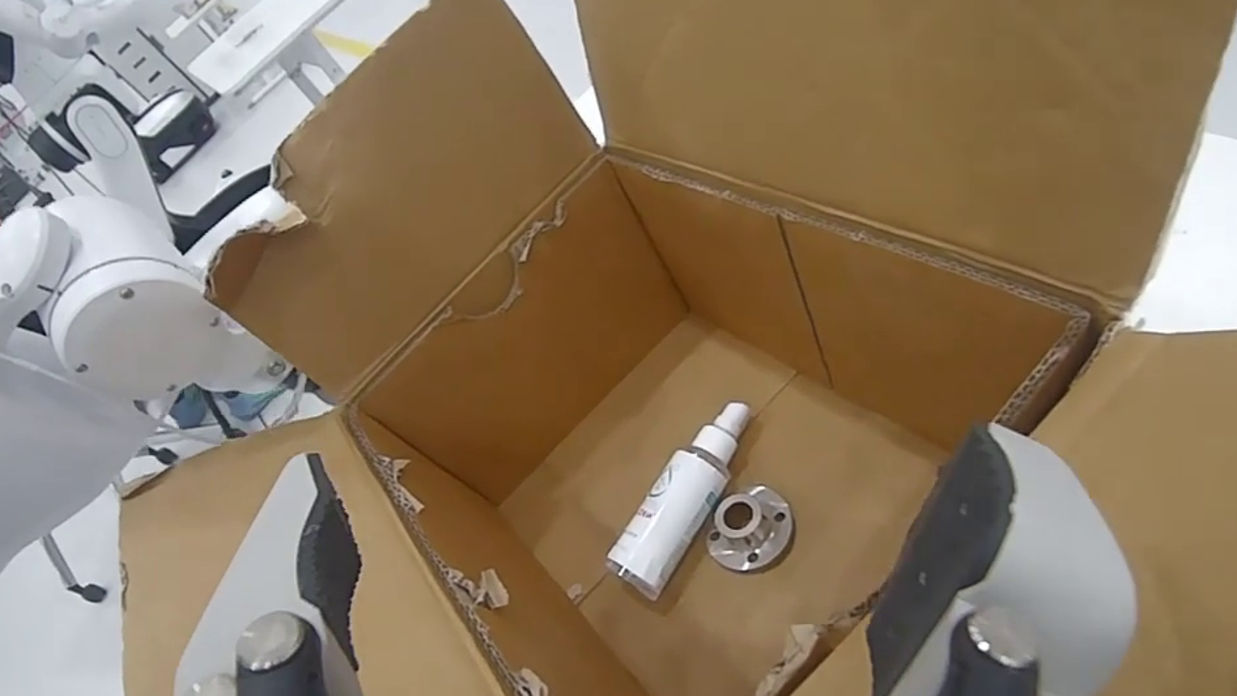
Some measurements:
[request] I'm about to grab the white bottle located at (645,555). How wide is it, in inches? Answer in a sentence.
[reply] The width across the white bottle located at (645,555) works out to 1.5 inches.
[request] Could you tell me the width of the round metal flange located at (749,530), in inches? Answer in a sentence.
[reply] To grasp the round metal flange located at (749,530), the gripper must open about 2.0 inches.
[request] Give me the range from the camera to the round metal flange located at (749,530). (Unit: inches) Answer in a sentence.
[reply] The photo places the round metal flange located at (749,530) at a depth of 14.4 inches.
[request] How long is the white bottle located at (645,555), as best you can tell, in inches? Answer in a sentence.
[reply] The estimated length of the white bottle located at (645,555) is 5.3 inches.
